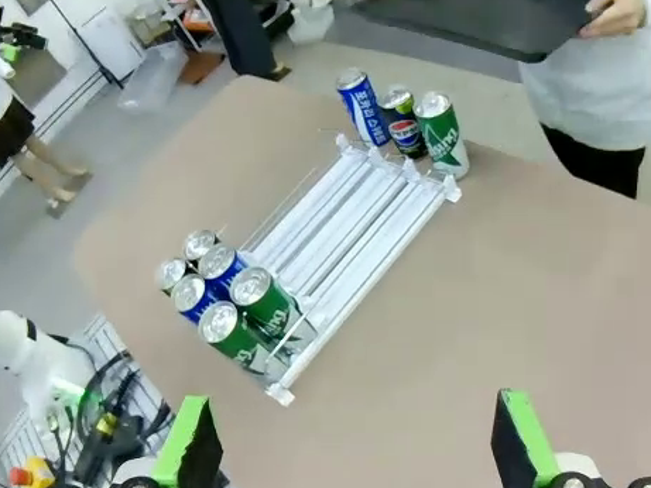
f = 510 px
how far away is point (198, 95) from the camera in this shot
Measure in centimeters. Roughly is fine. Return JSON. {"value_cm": 313}
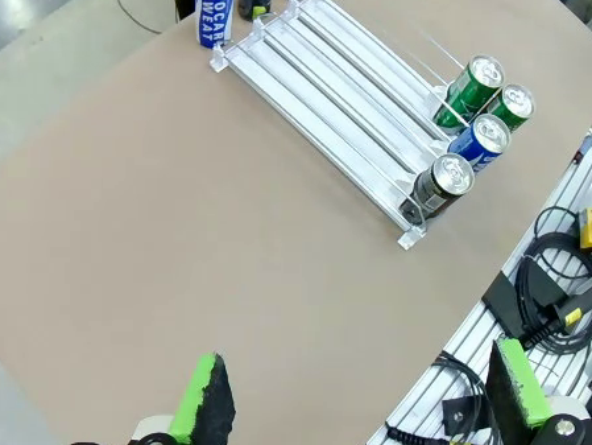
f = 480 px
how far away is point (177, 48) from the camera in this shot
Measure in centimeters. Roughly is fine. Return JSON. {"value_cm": 66}
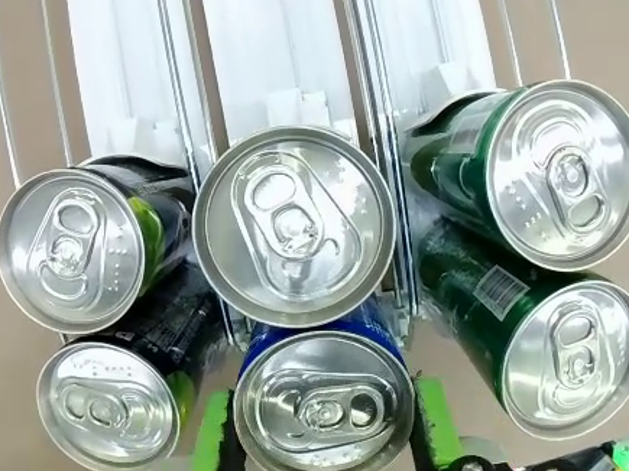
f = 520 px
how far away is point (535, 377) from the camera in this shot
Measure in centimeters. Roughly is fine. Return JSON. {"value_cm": 14}
